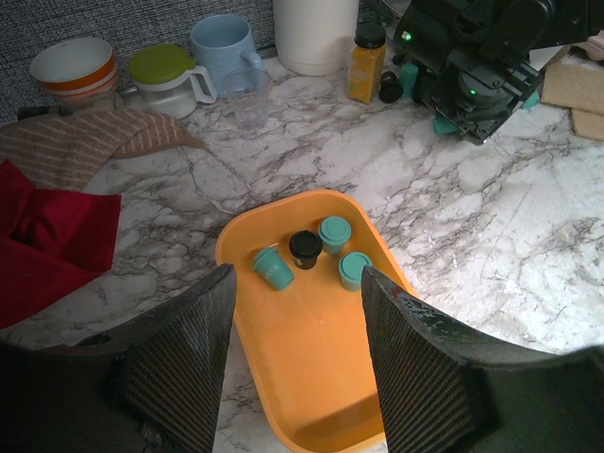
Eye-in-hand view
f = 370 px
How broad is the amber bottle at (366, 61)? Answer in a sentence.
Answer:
Edge to edge, the amber bottle at (366, 61) spans 48 mm.
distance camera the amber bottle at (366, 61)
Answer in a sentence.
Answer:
In this image, the depth of the amber bottle at (366, 61) is roughly 521 mm.
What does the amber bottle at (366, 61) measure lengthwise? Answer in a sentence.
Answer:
Physically, the amber bottle at (366, 61) is about 111 mm in length.
